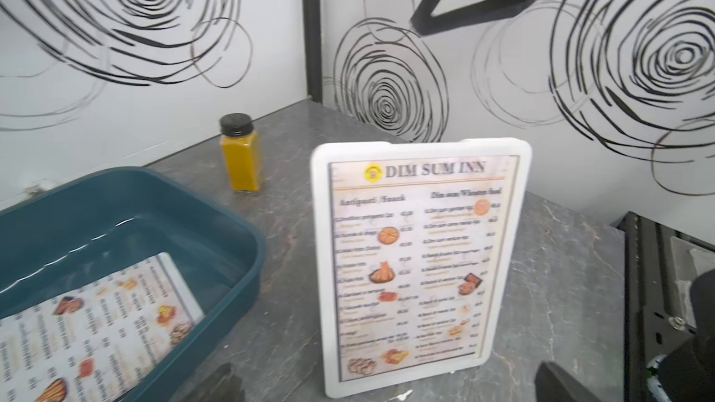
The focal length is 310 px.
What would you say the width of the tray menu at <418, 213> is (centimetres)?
It's about 13.9 cm across.
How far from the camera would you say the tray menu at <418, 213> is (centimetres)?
Depth: 22.9 cm.
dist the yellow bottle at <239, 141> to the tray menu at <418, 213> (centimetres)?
My estimate is 31.6 cm.
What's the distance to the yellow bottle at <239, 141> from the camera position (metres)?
Roughly 0.427 m.
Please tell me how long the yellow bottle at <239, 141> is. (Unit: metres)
I make the yellow bottle at <239, 141> about 0.110 m.
